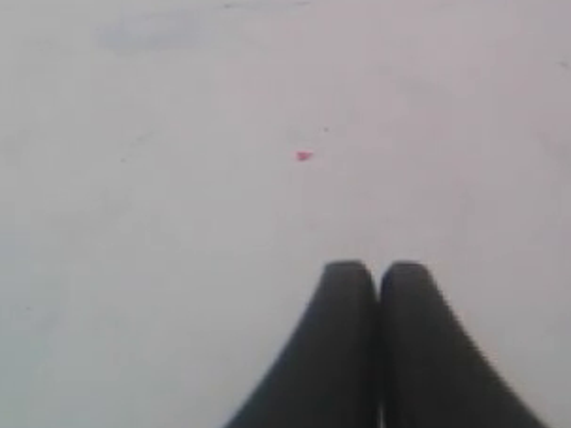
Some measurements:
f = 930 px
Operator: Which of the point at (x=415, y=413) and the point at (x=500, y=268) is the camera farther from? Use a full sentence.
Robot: Between the point at (x=415, y=413) and the point at (x=500, y=268), the one lying at greater depth is the point at (x=500, y=268).
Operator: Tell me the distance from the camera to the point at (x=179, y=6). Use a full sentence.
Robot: From the lens, the point at (x=179, y=6) is about 45.1 centimetres away.
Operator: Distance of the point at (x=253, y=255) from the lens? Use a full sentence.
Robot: In this image, the depth of the point at (x=253, y=255) is roughly 33.9 centimetres.
